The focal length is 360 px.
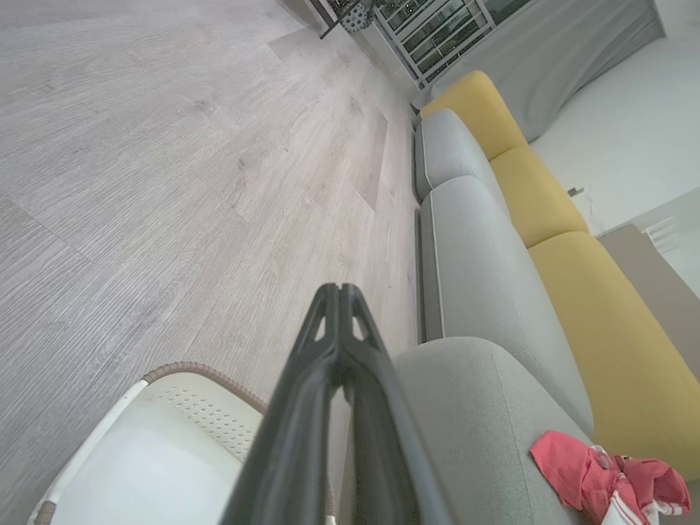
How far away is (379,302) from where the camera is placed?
1.117 m

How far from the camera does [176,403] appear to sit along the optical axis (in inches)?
17.16

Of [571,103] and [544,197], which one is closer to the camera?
[544,197]

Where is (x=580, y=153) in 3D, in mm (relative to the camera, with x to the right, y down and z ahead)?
(1765, -837, 2669)

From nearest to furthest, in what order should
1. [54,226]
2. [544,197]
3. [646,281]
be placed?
[54,226], [646,281], [544,197]

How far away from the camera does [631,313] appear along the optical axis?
4.482 ft

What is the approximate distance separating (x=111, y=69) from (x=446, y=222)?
4.088 feet

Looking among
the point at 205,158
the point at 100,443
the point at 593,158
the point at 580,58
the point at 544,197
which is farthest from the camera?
the point at 580,58

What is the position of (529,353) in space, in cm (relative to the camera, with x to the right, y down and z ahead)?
(47.1, 23.8, 93.9)

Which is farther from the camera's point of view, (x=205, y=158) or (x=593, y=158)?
(x=593, y=158)

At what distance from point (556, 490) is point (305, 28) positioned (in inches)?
85.01

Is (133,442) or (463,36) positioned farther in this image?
(463,36)

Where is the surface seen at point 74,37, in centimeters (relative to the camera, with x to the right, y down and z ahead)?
(-54.4, -44.5, 66.0)

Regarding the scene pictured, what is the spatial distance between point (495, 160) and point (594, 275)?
149.1 cm

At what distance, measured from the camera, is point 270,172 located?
979 millimetres

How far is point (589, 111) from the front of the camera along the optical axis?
295.2 cm

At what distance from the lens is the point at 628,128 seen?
2490 millimetres

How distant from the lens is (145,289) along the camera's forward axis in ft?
1.822

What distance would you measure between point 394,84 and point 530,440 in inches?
124.78

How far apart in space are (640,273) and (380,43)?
2.850 m

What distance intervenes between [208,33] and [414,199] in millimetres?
1241

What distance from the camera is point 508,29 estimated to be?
3002 mm

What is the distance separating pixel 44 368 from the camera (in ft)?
1.357
